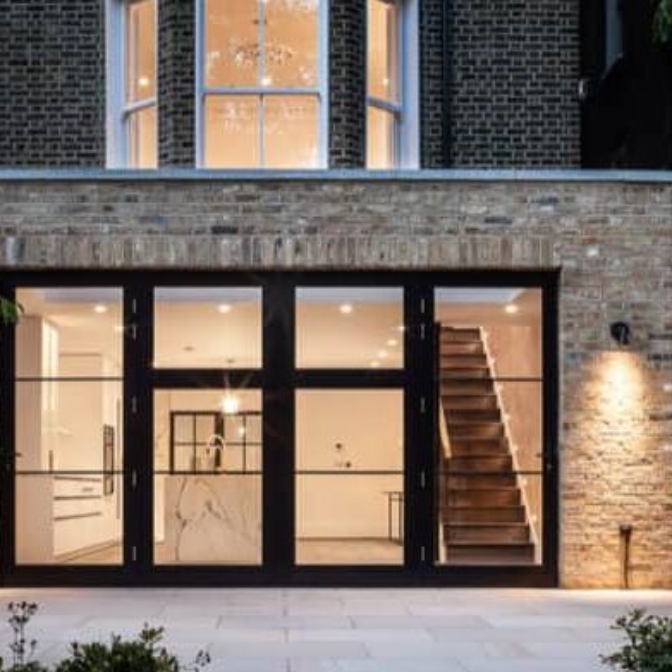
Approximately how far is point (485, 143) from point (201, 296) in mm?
3929

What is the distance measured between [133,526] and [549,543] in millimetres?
4201

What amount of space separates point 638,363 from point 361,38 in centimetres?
454

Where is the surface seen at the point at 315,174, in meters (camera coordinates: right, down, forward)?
(-0.21, -1.61, 14.64)

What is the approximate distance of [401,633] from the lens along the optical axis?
1171 cm

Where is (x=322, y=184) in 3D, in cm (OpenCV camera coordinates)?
(-14, -152, 1473)

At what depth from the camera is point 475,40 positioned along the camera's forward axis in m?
16.7

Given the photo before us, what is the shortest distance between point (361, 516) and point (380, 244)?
2.76 metres

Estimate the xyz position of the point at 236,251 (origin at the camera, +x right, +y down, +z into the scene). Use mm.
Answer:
(-999, -844, 14697)

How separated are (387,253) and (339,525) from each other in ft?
9.16

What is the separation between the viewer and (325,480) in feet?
49.0

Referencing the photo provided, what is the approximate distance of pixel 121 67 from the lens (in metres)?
16.4

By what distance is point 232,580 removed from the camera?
14821 millimetres

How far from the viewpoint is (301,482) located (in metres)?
14.9

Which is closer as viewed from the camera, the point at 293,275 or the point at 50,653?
the point at 50,653

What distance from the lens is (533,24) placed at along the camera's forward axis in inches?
660

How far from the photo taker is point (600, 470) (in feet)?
48.7

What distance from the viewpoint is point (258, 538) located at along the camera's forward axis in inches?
586

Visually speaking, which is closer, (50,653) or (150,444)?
(50,653)

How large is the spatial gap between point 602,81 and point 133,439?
10.6 metres
